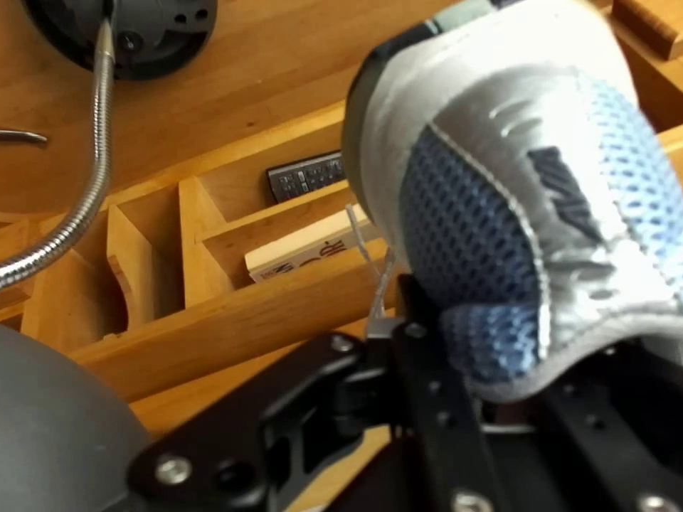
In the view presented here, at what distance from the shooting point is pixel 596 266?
0.323 feet

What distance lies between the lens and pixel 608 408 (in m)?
0.09

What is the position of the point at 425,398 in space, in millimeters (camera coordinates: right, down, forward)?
(15, 26, 95)

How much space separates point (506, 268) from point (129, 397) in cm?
29.2

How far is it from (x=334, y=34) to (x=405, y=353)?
0.55 meters

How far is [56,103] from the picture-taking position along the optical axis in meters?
0.57

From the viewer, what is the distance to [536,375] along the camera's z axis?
0.314 feet

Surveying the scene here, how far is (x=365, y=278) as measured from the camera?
0.31 metres

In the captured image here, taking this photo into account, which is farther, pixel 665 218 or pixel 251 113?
pixel 251 113

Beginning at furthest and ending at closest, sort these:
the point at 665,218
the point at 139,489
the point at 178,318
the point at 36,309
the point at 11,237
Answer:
1. the point at 11,237
2. the point at 36,309
3. the point at 178,318
4. the point at 665,218
5. the point at 139,489

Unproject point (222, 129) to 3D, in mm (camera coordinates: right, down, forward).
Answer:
(-148, -156, 645)

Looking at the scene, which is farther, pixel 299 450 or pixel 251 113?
pixel 251 113

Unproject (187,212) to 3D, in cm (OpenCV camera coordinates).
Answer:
(-13.5, -3.8, 45.5)

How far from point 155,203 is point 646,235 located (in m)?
0.46

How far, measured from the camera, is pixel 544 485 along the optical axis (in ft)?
0.27

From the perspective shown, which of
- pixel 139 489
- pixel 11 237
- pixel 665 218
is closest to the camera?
pixel 139 489

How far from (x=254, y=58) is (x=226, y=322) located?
1.255 feet

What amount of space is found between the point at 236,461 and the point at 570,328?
0.209 ft

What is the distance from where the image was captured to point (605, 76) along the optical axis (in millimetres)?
117

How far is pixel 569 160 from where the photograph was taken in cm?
10.4

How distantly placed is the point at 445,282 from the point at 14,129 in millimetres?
619

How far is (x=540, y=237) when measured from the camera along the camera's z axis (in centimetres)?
10.2

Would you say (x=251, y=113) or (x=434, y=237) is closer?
(x=434, y=237)
